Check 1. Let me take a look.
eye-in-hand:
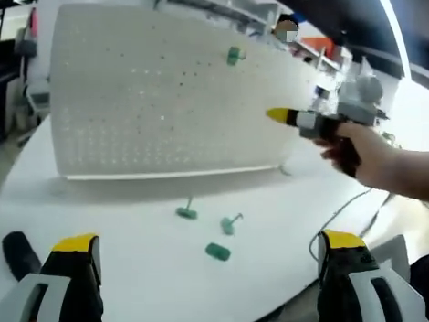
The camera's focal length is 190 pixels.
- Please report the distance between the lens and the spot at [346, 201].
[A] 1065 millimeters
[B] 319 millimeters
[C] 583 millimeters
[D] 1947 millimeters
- [C]
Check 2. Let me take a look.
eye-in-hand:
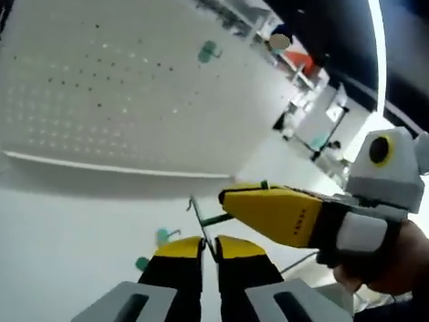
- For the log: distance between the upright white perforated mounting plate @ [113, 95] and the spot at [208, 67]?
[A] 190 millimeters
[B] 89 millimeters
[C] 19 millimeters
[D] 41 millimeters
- [A]
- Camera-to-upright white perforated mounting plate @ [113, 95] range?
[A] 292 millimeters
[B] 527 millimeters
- [A]
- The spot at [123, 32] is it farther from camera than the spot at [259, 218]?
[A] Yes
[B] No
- [A]
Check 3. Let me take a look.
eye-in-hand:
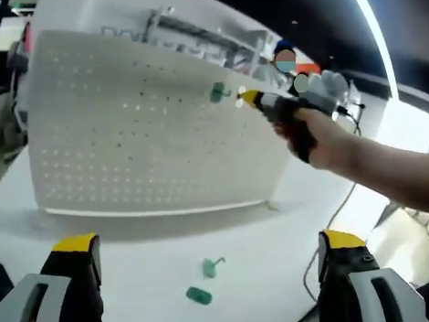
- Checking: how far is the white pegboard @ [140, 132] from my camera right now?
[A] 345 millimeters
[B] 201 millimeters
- [A]
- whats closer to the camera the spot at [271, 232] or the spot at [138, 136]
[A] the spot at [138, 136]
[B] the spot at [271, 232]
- [A]
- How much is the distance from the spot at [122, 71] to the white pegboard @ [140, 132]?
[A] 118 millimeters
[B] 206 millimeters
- [A]
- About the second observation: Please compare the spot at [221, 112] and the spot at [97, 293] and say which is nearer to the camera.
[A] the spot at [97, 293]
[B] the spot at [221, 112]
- [A]
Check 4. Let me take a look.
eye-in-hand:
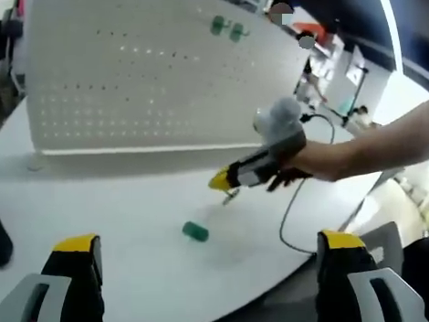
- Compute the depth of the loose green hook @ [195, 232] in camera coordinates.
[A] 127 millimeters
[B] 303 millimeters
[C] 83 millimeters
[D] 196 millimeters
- [B]
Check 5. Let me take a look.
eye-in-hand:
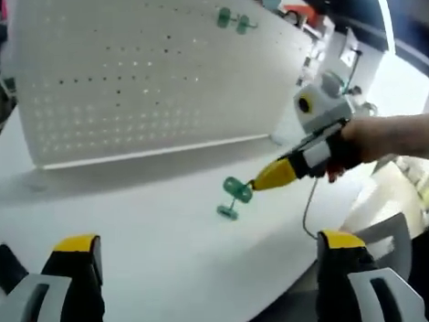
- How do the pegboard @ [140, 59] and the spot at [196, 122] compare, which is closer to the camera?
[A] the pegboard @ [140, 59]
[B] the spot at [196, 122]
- [A]
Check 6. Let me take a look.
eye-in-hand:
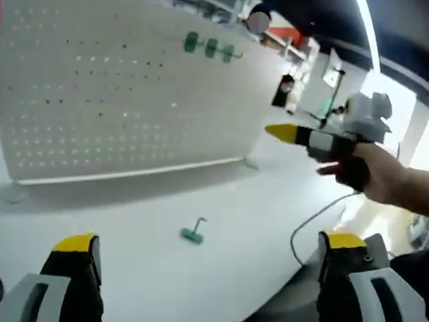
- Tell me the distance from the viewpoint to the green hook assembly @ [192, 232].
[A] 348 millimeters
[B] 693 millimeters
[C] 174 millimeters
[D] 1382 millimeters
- [A]
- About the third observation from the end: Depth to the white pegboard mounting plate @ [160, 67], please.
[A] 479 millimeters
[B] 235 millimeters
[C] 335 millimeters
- [C]
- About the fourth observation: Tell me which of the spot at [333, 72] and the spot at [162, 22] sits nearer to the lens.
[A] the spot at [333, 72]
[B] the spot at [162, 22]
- [B]
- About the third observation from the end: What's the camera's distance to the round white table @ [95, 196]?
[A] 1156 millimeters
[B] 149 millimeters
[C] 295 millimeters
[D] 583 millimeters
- [C]
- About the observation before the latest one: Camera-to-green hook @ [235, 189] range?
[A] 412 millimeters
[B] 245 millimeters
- [B]
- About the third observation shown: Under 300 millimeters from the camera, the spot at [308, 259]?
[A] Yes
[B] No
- [B]
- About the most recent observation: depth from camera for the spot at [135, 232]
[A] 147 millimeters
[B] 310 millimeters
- [B]
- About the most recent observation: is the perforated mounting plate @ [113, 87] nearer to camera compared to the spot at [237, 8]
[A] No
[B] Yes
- [B]
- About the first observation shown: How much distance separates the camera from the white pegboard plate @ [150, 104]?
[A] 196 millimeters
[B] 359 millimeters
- [B]
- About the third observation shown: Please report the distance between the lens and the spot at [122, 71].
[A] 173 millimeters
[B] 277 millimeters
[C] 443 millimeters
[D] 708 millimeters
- [B]
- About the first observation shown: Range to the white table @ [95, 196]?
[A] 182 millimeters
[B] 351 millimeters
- [B]
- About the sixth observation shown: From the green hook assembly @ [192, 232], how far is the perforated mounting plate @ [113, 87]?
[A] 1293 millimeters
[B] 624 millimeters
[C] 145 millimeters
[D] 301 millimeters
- [D]
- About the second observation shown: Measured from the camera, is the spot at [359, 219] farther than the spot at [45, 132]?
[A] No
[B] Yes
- [A]
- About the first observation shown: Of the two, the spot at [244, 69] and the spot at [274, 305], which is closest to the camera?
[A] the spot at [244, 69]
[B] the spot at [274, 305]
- [B]
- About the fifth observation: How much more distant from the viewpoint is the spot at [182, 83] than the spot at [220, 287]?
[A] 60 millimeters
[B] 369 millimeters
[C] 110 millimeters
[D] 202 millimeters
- [C]
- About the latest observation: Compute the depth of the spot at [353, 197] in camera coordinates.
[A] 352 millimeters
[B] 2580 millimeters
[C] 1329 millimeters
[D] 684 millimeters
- [D]
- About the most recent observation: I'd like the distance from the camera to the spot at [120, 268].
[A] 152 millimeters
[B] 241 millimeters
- [B]
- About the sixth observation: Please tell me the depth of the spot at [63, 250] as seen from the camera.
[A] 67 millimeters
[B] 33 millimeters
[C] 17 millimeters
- [A]
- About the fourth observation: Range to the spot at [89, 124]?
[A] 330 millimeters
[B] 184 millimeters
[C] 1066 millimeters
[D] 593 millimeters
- [A]
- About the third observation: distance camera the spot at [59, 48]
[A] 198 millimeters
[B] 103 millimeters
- [A]
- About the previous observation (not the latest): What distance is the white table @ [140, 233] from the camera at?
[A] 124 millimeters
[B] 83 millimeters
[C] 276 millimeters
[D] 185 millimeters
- [C]
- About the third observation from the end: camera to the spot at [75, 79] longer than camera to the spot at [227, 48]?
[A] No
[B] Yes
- [A]
